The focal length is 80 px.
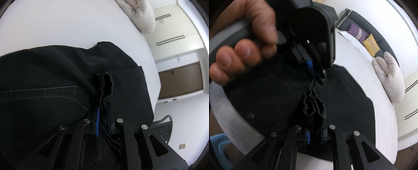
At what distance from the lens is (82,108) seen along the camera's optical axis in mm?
97

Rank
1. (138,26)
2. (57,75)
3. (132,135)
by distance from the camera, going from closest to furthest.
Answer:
(132,135) → (57,75) → (138,26)

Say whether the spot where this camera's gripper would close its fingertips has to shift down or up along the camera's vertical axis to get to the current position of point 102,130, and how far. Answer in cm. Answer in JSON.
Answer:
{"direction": "down", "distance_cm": 2.7}

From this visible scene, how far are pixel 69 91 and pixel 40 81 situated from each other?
3.8cm

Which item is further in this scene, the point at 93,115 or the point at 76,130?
the point at 93,115

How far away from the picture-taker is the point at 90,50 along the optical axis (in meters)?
0.123

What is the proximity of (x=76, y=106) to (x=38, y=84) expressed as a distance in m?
0.053

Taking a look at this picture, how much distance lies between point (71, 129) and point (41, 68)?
0.232 feet

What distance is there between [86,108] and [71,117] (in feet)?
0.077

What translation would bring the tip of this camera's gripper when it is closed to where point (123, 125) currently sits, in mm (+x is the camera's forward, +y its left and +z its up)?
(-62, -20, -3)

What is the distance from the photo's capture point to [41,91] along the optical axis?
6.7 cm

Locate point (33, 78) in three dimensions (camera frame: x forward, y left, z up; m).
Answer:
(0.061, 0.071, 0.007)

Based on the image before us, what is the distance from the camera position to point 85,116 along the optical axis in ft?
0.314

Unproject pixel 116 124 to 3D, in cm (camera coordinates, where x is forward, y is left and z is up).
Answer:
(7.4, -1.4, -4.0)

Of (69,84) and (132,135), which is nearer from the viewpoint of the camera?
(132,135)

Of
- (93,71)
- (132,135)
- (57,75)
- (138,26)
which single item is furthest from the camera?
(138,26)

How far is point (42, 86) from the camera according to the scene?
69 millimetres

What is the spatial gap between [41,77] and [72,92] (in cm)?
4.1

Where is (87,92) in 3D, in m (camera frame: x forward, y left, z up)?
(0.106, 0.020, -0.009)

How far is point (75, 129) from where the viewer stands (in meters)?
0.061

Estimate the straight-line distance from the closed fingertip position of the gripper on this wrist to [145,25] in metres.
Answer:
0.935

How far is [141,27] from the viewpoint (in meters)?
0.640

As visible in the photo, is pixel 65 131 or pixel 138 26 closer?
pixel 65 131

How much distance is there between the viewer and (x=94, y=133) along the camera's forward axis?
65 millimetres

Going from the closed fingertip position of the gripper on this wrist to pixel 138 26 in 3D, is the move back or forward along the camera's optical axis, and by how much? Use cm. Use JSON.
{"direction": "forward", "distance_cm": 52.0}

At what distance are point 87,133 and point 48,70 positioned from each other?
0.076 m

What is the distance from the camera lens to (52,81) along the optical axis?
0.255 feet
